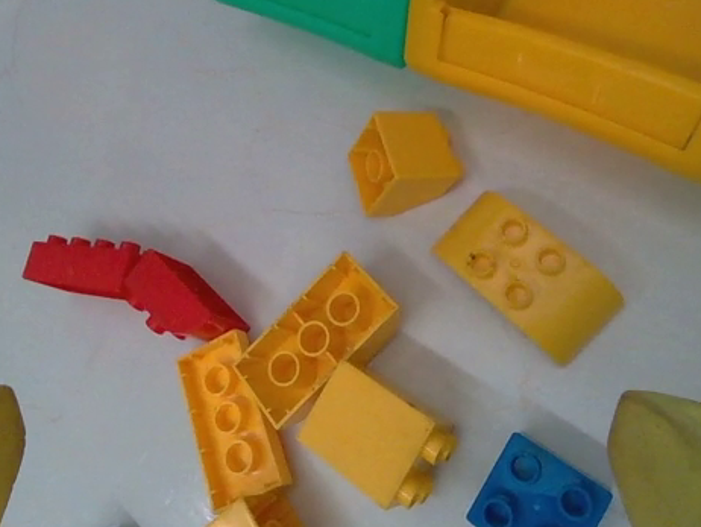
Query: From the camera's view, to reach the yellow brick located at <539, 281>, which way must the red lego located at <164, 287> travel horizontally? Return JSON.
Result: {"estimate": "right"}
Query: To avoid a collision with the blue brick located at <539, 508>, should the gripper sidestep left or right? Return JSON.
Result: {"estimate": "left"}
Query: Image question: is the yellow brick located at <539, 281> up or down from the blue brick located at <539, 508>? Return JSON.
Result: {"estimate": "up"}
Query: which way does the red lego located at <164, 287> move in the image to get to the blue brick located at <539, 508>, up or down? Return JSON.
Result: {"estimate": "down"}
